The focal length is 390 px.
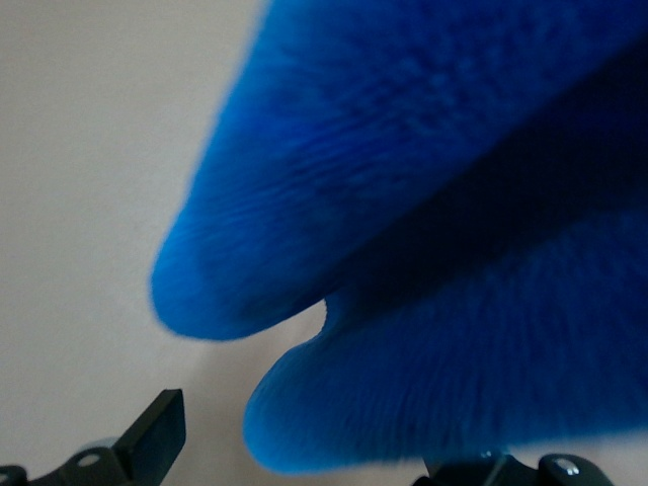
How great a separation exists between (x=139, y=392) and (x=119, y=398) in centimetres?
1.3

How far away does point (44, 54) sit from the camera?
339 millimetres

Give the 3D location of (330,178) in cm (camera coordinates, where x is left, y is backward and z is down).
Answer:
(-0.1, -8.5, -1.5)

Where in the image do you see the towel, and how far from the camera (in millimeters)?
(435, 252), 104 millimeters

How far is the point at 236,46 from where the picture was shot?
403 mm

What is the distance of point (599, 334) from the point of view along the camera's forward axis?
7.9cm

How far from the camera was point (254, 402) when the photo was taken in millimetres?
157

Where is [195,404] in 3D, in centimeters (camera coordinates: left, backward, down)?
(10.4, -30.8, 12.4)

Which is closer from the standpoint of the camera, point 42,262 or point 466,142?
point 466,142

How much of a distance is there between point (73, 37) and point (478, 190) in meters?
0.412

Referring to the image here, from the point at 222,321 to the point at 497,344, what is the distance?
91 millimetres

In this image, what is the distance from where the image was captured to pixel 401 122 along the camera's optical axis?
0.242 ft

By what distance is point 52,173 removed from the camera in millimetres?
317

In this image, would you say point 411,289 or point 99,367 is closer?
point 411,289

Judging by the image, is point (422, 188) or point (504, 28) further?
point (422, 188)

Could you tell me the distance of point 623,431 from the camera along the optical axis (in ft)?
0.243

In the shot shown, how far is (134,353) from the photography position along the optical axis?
0.303 m
